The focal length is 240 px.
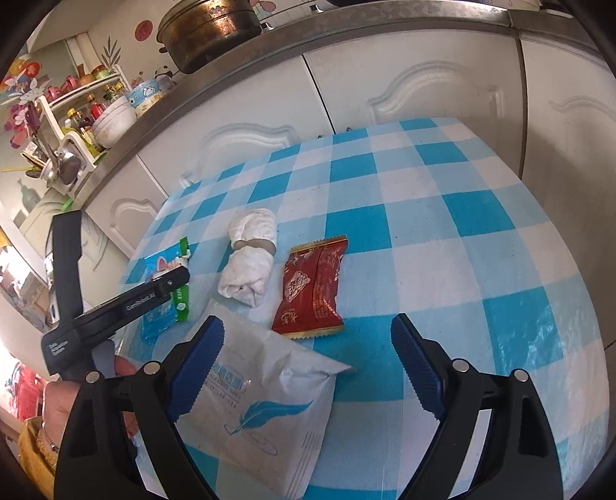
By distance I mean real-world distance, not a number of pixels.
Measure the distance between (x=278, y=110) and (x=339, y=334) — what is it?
1.202 feet

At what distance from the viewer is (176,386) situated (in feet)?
0.20

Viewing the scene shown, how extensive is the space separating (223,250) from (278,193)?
9.9 centimetres

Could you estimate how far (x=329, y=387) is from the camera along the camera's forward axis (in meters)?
0.11

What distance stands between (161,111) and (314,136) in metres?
0.29

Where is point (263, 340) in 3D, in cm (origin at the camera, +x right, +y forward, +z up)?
(-2.9, 13.8, -5.3)

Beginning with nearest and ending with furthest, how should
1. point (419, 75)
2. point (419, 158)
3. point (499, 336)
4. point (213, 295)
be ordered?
point (499, 336)
point (213, 295)
point (419, 158)
point (419, 75)

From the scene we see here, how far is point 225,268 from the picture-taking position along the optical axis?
17.5cm

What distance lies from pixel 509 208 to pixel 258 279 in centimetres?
22.3

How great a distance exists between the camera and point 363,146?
0.986ft

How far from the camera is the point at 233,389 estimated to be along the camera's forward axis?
5.02 inches

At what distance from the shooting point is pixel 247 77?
301 mm

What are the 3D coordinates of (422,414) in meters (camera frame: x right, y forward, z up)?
(0.061, 0.096, -0.086)

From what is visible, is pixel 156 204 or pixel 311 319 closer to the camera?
pixel 311 319

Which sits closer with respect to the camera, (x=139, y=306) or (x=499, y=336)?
(x=499, y=336)

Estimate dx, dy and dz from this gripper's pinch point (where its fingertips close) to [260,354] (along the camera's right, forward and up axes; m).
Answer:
(-0.030, 0.002, -0.023)

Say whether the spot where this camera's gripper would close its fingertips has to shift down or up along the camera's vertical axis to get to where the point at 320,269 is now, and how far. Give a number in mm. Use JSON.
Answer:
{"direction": "up", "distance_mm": 26}

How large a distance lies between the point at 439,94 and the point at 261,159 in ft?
1.12

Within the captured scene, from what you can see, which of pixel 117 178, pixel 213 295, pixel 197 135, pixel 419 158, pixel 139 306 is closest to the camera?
pixel 139 306

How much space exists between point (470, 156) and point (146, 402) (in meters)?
0.33

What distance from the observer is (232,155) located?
0.42 meters

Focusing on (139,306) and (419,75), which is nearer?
(139,306)

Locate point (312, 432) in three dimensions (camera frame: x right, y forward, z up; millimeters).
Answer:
(1, 99, -93)

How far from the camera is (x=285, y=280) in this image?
180mm

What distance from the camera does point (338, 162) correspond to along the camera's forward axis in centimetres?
29.1

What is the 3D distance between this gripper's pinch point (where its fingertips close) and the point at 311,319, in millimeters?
16

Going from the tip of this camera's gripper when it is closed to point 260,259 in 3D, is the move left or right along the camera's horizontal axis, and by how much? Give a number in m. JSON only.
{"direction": "left", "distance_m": 0.038}
